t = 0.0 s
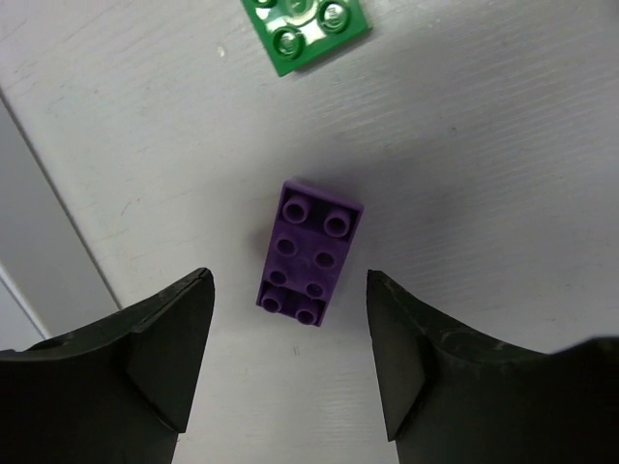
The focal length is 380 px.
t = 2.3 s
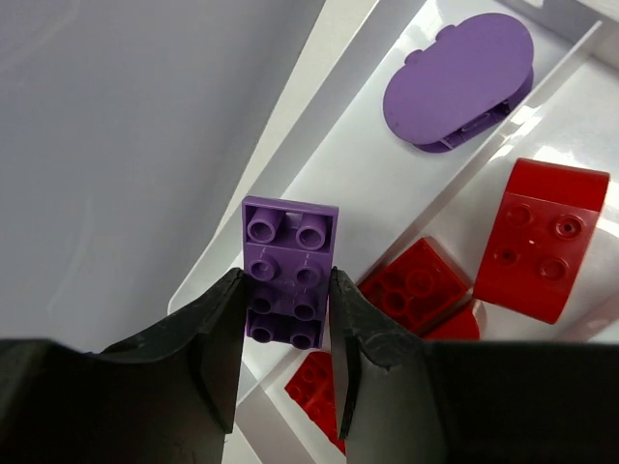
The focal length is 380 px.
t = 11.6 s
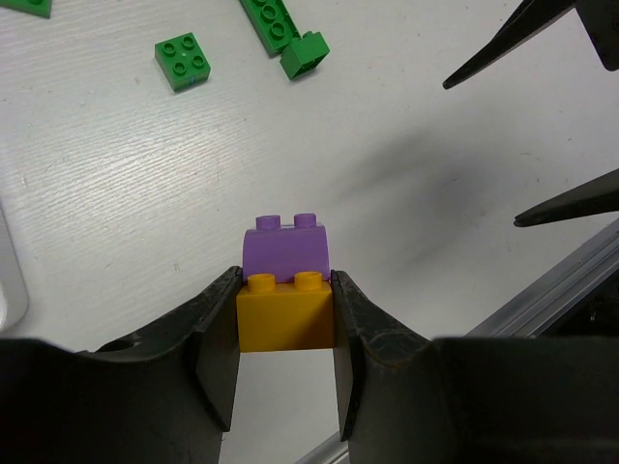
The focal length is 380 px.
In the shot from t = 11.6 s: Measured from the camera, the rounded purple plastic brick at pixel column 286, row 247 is 141 millimeters away.
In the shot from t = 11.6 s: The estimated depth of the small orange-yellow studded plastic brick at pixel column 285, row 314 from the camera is 123 millimeters.
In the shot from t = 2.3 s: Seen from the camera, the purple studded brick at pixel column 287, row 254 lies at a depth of 130 millimeters.
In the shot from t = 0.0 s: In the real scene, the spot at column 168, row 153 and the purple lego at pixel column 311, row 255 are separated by 79 millimeters, point to point.
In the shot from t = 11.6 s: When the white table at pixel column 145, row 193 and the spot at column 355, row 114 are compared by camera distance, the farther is the spot at column 355, row 114.
